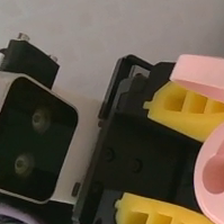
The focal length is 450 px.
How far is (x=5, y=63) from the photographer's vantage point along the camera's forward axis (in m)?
0.178

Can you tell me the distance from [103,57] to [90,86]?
0.054m

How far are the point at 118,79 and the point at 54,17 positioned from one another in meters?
0.536

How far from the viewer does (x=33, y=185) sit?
0.567 ft

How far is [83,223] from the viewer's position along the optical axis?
0.632 ft

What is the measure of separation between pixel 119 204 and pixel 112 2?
60.9cm

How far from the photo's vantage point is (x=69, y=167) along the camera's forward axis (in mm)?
202

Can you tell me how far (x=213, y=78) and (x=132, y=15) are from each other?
66.4cm

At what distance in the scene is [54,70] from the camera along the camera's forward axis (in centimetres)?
19.1

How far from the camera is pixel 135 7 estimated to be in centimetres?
75.8

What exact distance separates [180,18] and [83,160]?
24.59 inches

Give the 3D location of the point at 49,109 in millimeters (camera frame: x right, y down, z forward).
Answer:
(-24, -1, 173)

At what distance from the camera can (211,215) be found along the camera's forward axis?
0.145 m

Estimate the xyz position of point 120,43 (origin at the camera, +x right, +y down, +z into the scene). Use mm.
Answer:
(17, -118, 775)

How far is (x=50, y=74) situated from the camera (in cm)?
19.0

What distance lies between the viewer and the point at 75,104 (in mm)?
205

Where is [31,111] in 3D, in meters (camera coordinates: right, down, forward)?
(-0.029, 0.000, 0.167)
